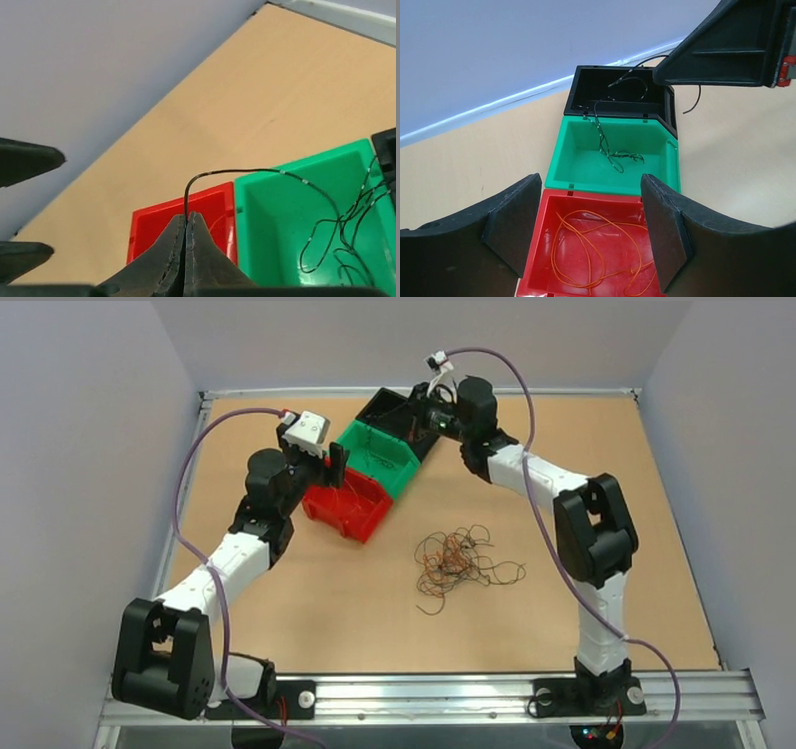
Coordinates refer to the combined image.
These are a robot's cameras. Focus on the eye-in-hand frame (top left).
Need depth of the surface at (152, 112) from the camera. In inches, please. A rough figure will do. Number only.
24
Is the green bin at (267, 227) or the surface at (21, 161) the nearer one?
surface at (21, 161)
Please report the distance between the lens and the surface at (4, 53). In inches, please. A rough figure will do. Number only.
21
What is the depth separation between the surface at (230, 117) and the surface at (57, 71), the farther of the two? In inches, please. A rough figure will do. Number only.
3
